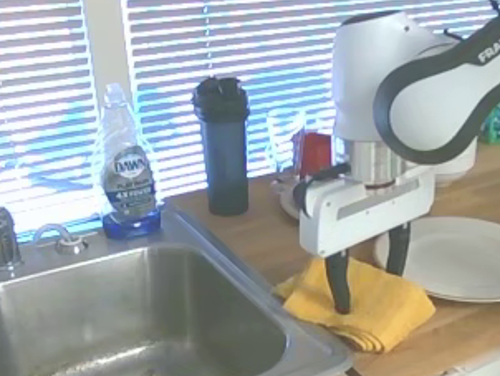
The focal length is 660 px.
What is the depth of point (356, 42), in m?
0.685
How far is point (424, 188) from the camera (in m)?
0.822
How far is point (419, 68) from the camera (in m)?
0.594
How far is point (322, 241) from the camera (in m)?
0.736
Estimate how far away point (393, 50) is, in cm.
68.5
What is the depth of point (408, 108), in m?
0.597
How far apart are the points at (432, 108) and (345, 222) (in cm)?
20.1
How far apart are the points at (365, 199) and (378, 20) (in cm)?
20.1
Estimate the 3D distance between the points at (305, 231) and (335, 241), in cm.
3.6
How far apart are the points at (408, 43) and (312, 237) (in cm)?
23.1
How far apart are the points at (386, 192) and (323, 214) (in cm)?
10.3
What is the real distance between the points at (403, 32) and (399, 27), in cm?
0.6
